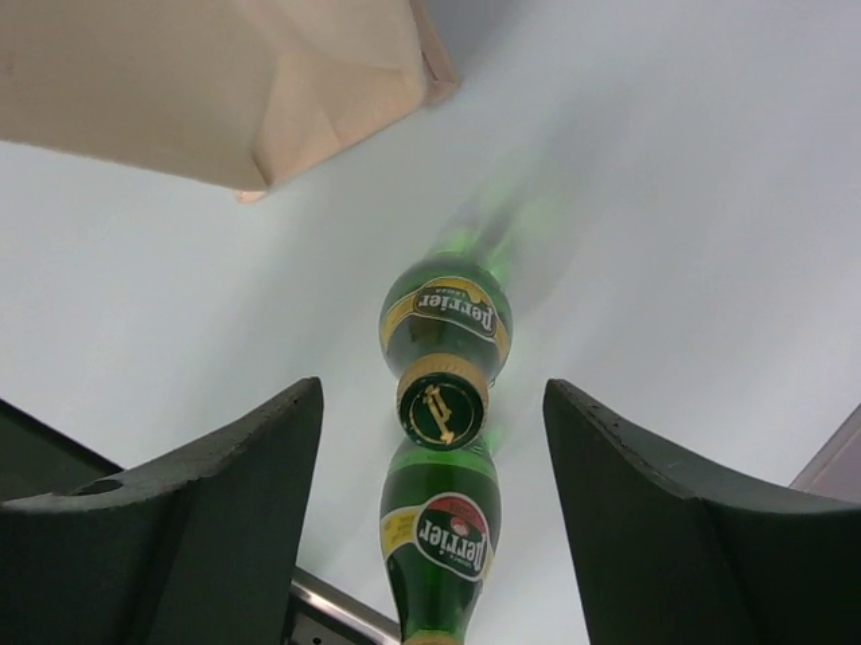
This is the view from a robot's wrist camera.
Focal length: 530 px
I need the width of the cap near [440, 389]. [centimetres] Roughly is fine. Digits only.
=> 3
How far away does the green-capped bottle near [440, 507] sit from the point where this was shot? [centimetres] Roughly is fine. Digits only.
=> 25
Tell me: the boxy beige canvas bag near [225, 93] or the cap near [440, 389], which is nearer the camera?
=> cap
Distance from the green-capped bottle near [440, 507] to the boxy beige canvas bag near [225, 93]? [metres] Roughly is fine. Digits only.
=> 0.21
